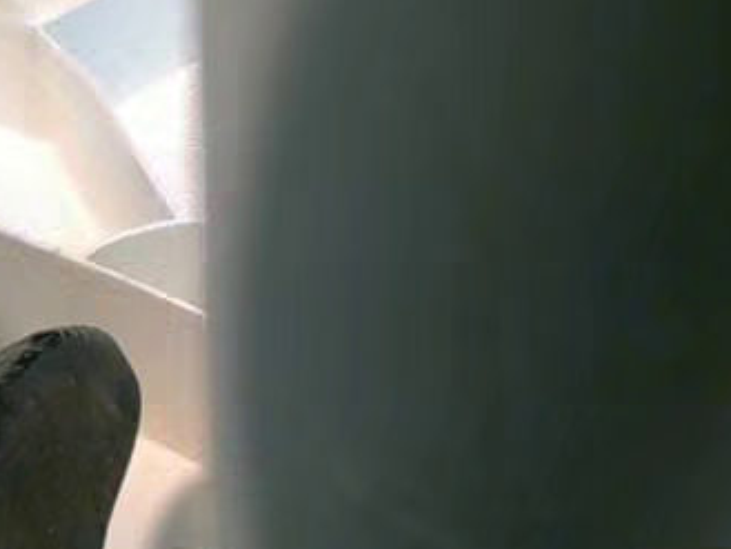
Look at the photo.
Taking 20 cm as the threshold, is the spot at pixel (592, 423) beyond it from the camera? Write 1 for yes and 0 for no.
0

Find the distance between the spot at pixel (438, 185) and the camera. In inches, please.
approx. 2.9 in

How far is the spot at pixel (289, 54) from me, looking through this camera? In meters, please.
approx. 0.097 m

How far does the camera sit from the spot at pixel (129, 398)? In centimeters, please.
approx. 8.9 cm

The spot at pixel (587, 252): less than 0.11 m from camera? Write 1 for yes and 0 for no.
1

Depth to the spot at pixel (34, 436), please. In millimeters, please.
approx. 71 mm

